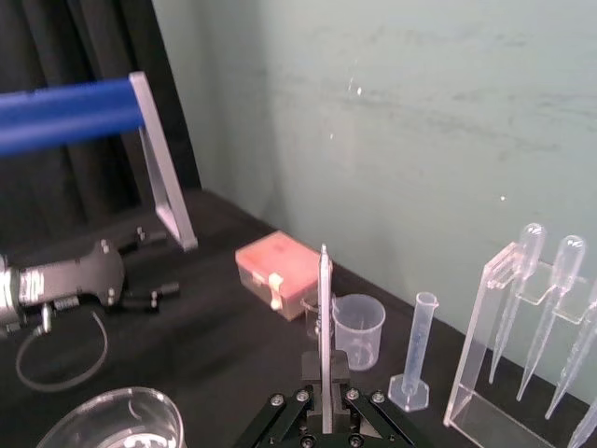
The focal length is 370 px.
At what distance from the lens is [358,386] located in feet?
1.289

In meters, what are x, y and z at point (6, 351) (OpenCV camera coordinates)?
(-0.376, 0.154, 0.463)

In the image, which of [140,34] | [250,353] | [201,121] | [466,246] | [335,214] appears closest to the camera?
[250,353]

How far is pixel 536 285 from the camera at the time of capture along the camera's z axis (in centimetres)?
24.9

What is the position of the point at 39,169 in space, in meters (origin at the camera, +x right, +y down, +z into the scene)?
(-0.724, -0.167, 1.003)

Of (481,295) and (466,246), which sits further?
(466,246)

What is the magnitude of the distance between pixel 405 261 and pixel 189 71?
3.180 ft

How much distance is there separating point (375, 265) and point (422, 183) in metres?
0.274

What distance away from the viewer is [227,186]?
138.4cm

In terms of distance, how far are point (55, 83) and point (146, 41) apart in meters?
0.288

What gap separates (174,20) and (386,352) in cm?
124.8

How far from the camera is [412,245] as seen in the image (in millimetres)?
799

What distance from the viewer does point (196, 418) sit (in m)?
0.371

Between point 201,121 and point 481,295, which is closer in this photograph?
point 481,295

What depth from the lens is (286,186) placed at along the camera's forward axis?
1.085 meters

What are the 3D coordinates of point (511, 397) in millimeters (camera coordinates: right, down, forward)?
(211, 169, 367)

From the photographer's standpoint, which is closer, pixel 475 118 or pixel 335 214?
pixel 475 118

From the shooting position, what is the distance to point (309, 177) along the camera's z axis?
98.8 centimetres

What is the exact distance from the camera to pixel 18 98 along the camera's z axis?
473 mm

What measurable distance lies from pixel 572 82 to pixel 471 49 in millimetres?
148

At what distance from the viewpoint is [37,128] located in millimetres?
486

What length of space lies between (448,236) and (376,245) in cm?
20.1

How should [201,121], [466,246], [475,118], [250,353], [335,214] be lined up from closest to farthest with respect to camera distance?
[250,353] < [475,118] < [466,246] < [335,214] < [201,121]
